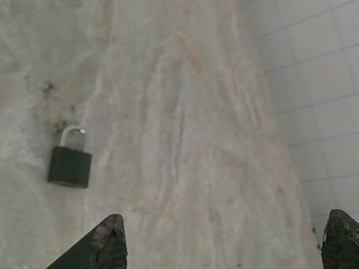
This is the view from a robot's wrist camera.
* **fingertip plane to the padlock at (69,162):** 6.9 inches
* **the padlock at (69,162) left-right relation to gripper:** Left
